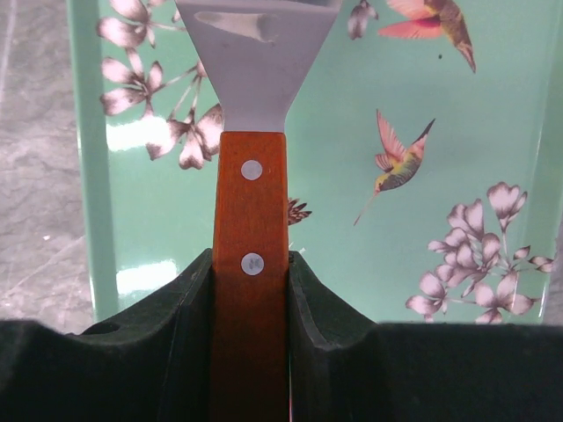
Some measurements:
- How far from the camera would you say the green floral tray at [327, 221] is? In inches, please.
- About 10.2 in
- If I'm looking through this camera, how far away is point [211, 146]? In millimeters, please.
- About 240 mm
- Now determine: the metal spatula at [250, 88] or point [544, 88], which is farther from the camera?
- Point [544, 88]
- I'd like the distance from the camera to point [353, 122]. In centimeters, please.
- About 24.6 cm
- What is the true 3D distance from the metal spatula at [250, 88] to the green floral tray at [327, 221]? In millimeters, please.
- About 138 mm
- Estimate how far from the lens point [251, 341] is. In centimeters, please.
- About 11.0 cm
